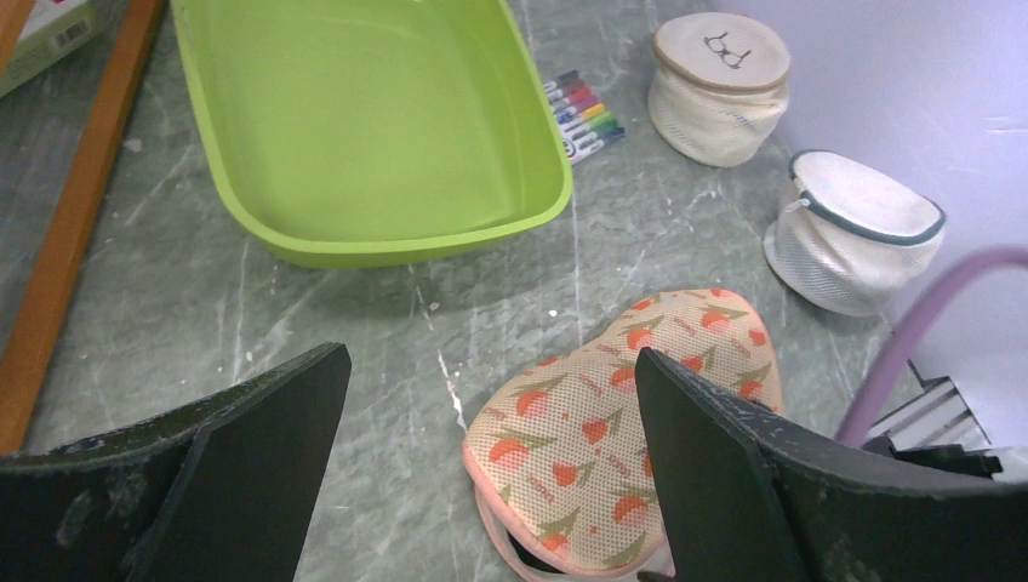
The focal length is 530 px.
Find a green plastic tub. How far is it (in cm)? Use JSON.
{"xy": [387, 158], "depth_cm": 47.4}
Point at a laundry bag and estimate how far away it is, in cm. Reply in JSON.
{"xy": [719, 90], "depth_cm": 57.5}
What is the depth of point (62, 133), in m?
0.374
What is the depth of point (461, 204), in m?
0.487
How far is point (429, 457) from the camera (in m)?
0.392
